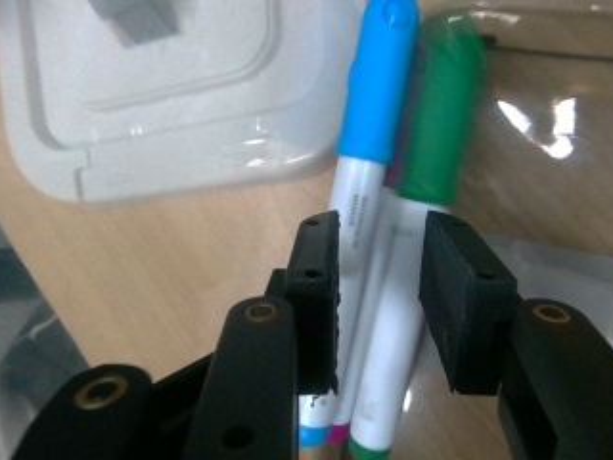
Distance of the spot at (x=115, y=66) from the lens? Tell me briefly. Depth: 17.7cm.
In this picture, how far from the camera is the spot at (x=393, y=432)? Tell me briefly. Its depth is about 13.1cm.
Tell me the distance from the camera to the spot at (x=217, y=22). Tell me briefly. 15.9cm, roughly.
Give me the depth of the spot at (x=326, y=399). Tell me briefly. It's 12.6cm away.
